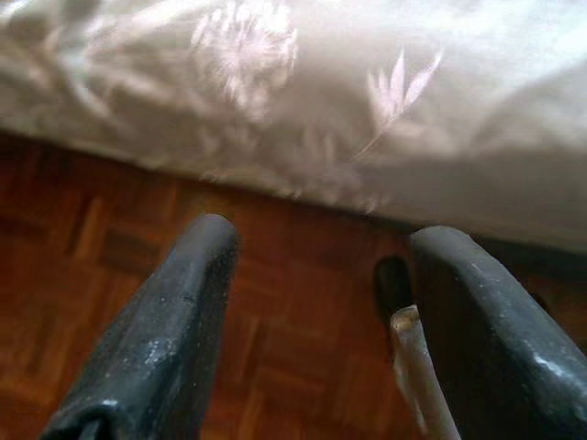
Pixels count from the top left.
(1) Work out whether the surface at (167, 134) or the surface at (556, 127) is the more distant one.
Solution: the surface at (167, 134)
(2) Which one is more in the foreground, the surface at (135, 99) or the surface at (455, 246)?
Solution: the surface at (455, 246)
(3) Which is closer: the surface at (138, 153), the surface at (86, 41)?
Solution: the surface at (86, 41)
